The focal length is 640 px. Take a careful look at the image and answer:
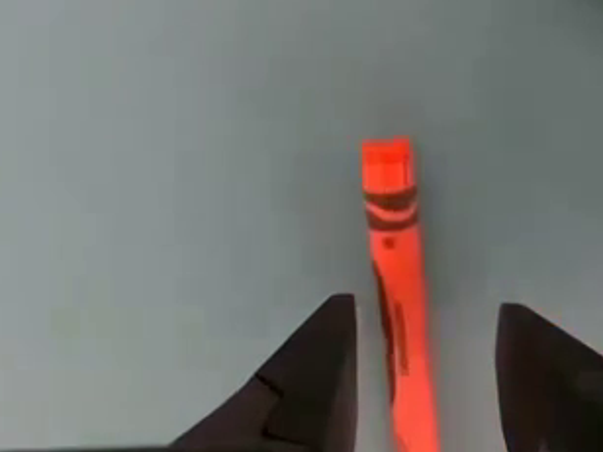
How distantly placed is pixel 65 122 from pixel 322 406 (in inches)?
2.96

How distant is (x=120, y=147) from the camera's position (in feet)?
0.390

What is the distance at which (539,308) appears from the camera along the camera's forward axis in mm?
119

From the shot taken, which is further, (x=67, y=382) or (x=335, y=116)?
(x=67, y=382)

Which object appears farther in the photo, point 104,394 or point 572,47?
point 104,394

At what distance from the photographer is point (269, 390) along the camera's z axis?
7.4 cm

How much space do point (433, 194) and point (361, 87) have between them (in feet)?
0.078

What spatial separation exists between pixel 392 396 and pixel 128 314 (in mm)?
54

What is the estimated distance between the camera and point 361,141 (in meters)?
0.114

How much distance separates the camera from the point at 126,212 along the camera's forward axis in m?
0.122

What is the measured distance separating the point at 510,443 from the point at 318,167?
0.188ft

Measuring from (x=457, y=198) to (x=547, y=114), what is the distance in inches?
0.87

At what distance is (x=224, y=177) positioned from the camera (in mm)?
119

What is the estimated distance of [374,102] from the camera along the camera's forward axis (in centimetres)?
11.3

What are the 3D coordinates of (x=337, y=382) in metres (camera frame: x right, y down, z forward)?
(0.005, 0.019, 0.079)

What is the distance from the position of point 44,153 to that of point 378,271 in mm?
64

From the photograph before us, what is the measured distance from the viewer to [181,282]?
12.6 cm

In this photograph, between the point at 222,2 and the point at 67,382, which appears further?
the point at 67,382

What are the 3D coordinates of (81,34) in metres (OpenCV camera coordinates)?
(-0.037, -0.033, 0.113)

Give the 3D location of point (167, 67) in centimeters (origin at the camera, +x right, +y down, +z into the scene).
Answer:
(-2.3, -2.8, 11.4)

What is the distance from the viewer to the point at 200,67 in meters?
0.113
